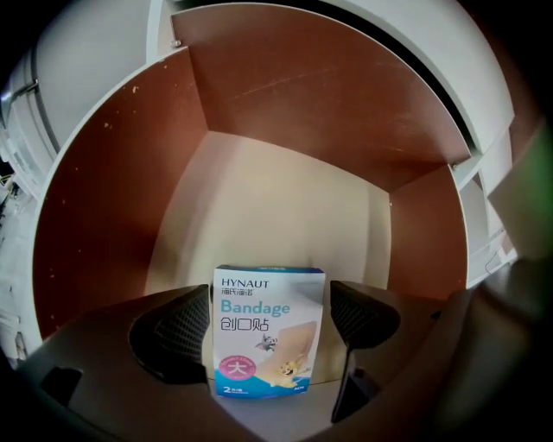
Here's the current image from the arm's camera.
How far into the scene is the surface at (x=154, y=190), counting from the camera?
The surface at (x=154, y=190) sits about 8.3 cm away.
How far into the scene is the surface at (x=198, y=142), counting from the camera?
The surface at (x=198, y=142) sits about 11.8 cm away.
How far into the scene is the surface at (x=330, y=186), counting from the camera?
The surface at (x=330, y=186) sits about 13.5 cm away.
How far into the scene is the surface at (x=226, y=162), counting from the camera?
The surface at (x=226, y=162) sits about 12.1 cm away.
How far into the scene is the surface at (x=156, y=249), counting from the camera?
The surface at (x=156, y=249) sits about 9.5 cm away.
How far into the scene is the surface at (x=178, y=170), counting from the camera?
The surface at (x=178, y=170) sits about 10.5 cm away.
